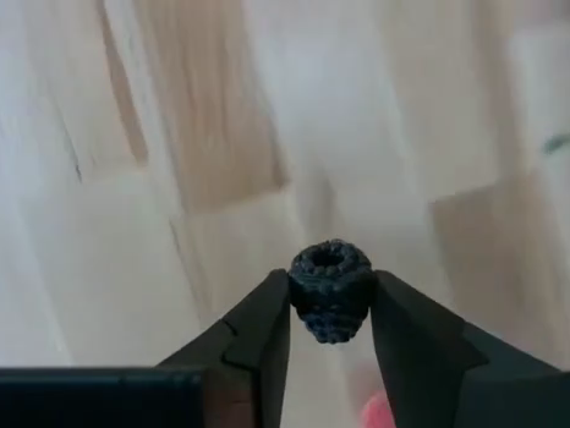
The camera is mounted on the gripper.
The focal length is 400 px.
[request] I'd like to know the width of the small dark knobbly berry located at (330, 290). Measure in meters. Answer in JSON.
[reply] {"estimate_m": 0.022}
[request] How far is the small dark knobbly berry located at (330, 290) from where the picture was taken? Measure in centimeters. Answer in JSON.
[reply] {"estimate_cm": 9.6}
